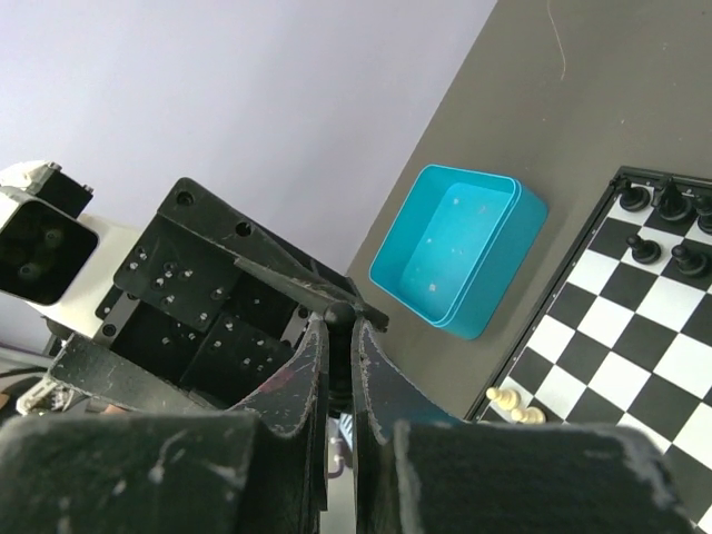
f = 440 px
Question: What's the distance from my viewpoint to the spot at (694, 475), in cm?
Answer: about 28.9 centimetres

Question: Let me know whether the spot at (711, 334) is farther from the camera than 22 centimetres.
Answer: yes

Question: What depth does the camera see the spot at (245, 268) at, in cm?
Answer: about 19.8 centimetres

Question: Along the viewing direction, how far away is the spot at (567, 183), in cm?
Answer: about 48.1 centimetres

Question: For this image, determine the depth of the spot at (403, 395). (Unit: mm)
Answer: about 85 millimetres

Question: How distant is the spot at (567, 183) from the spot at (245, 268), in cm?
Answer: about 41.4 centimetres

